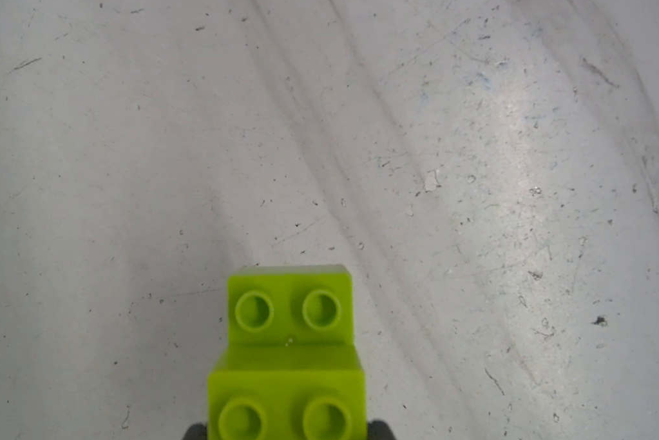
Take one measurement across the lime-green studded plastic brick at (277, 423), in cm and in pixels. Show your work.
Actual span ≈ 3.0 cm
Opposite edges: (208, 425), (365, 422)
Span in pixels = √((365 − 208)² + (425 − 422)²) = 157 px
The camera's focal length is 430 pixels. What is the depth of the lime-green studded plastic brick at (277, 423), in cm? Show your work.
Depth = focal length × actual span / span in pixels = 430 × 3.0 / 157 = 8.2 cm
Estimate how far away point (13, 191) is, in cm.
19.7
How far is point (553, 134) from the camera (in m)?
0.194
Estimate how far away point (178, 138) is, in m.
0.196
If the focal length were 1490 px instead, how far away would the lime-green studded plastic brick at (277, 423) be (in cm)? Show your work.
Depth = focal length × actual span / span in pixels = 1490 × 3.0 / 157 = 28.5 cm
